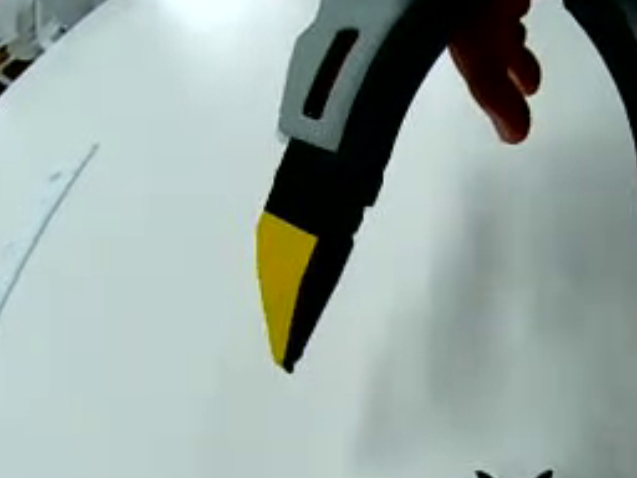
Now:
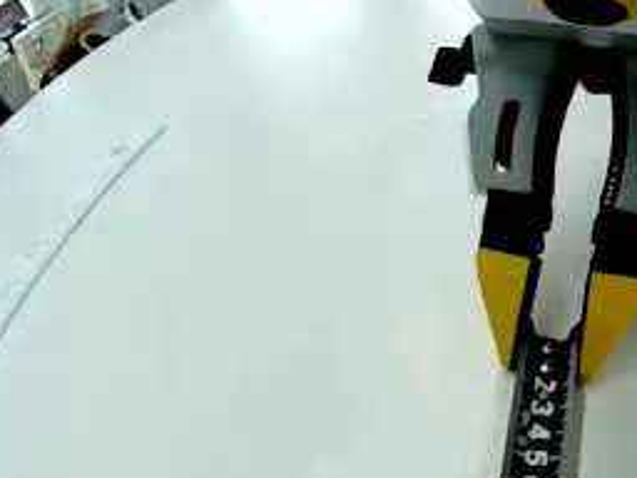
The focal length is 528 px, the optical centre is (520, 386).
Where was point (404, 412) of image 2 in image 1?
[374, 421]
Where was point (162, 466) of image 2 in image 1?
out of view
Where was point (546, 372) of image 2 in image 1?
moved
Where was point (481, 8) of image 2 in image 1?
moved
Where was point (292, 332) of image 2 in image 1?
[249, 350]
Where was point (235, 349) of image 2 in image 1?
[195, 377]
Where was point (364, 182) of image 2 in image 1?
hidden
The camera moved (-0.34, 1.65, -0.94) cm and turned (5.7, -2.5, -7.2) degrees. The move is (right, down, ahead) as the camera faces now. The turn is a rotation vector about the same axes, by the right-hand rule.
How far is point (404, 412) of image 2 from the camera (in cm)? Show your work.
Same point in image 1: (374, 421)
Lens distortion: small
With the camera's turn undone = (374, 421) rotated by (-5.7, 2.5, 7.2) degrees = (391, 456)
Disparity in y = 456 - 412 = 44 px
Pixels from centre = 456 - 386 = 70 px
Depth = (focal length * move down - pixels from centre * move ahead) / disparity = (528 * 1.65 - 70 * (-0.94)) / 44 = (871.2 - (-65.8)) / 44 = 937 / 44 = 21.3 cm
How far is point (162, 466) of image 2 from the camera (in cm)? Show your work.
Same point in image 1: out of view, so can't triangulate
Depth: about 19.0 cm
